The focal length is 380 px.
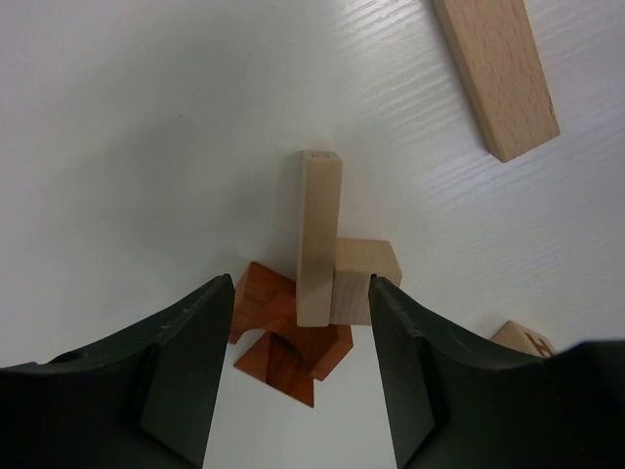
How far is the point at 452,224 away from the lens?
19.0 centimetres

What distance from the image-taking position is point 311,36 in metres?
0.15

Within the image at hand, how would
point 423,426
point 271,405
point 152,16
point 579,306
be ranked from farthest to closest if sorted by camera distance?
point 271,405 > point 579,306 > point 152,16 > point 423,426

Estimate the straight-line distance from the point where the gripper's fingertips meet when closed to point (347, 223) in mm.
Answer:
51

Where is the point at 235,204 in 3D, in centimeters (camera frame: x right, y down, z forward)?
(-3.8, -1.4, 18.3)

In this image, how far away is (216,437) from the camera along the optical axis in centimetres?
26.6

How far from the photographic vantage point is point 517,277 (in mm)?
205

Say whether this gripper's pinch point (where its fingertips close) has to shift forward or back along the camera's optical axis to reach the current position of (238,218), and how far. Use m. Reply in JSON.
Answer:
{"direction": "forward", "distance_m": 0.038}

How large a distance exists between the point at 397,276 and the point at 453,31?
0.325 feet

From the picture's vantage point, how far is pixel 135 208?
0.18 m

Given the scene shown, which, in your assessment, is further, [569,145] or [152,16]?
[569,145]

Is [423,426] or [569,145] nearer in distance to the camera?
[423,426]

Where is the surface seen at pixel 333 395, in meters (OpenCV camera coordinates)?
(0.011, 0.104, 0.247)

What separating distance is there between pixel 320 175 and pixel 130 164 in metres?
0.09

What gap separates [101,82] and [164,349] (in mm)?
128

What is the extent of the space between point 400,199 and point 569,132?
0.08 meters

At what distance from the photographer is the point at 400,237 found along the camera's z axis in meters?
0.19

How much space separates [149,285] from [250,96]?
0.11 m

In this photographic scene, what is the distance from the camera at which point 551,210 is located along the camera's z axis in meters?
0.19

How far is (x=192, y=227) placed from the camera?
18.9 cm

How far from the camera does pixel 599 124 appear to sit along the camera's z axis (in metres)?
0.17

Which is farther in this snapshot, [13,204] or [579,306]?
[579,306]

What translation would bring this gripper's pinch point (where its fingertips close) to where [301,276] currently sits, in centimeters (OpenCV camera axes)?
(0.0, -0.1, 1.3)

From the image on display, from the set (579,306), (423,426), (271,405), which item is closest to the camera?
(423,426)

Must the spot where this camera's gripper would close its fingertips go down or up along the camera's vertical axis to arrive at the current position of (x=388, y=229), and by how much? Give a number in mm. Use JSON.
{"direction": "up", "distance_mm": 21}

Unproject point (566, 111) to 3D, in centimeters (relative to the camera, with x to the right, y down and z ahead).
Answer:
(10.9, -5.3, 16.4)

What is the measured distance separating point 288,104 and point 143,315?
0.14m
